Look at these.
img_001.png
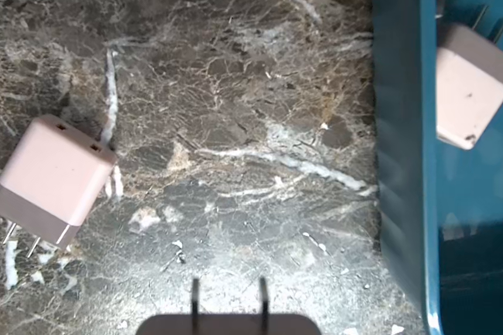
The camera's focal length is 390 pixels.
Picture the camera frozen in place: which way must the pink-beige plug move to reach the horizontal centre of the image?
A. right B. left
A. right
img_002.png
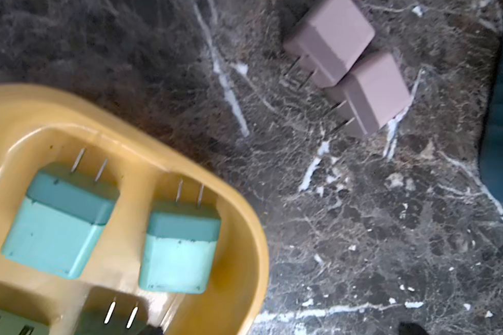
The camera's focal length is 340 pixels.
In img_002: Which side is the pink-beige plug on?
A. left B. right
B. right
